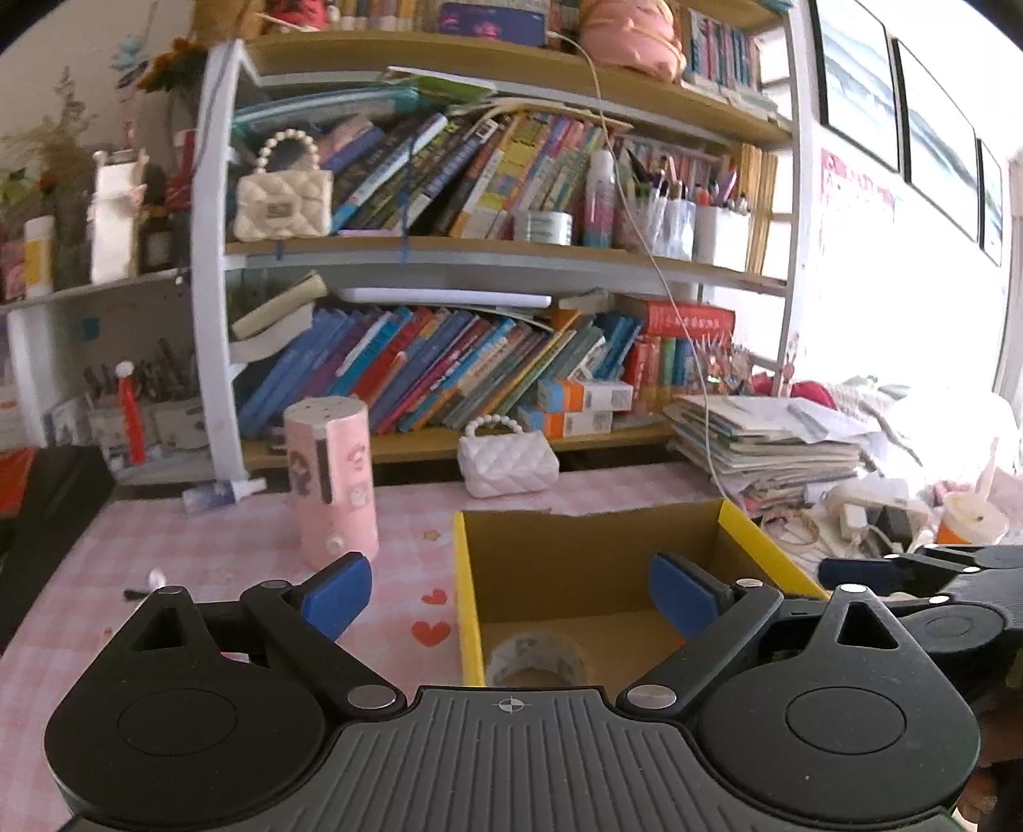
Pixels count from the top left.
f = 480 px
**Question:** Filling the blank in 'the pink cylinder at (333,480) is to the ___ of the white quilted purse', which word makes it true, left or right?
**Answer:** left

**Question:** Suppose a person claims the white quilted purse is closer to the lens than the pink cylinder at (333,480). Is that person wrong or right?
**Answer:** wrong

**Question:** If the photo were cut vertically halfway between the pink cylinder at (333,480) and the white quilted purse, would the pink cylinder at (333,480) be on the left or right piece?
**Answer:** left

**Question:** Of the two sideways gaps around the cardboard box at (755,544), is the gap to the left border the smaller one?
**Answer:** no

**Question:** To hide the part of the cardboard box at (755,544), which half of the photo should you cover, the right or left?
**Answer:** right

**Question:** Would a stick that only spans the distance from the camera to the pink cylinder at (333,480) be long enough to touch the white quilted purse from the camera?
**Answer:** no

